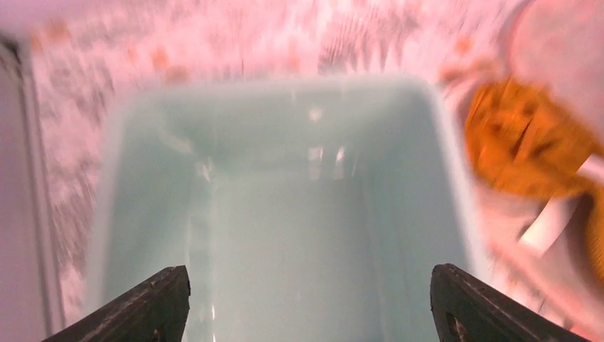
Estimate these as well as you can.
From the camera's viewpoint, the farther of the spot at pixel 357,248 and the teal tub @ 285,93 is the spot at pixel 357,248.
The camera is separated from the spot at pixel 141,249 by 23 cm.
The spot at pixel 144,296 lies at roughly 7 cm from the camera.
Seen from the camera, the spot at pixel 30,256 lies at a depth of 31 cm.
Comparing how far the spot at pixel 164,176 and the spot at pixel 120,197 are from the camera, the nearer is the spot at pixel 120,197.
The distance between the camera and the spot at pixel 532,212 comes out to 29 cm.
